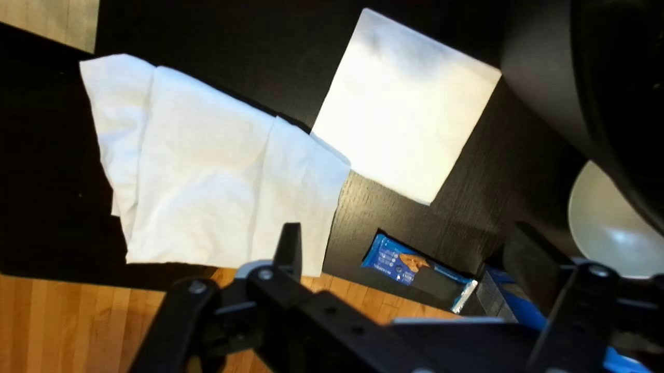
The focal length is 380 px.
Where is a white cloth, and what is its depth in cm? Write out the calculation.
Pixel: (411, 89)
Endpoints: (367, 177), (433, 40)
Apparent size = √((433 - 367)² + (177 - 40)²) = 152 px
Physical size ≈ 16.8 cm
Distance from the camera = focal length · physical size / apparent size = 380 · 16.8 / 152 = 42.0 cm
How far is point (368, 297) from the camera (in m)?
1.369
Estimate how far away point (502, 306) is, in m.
0.408
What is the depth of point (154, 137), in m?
0.435
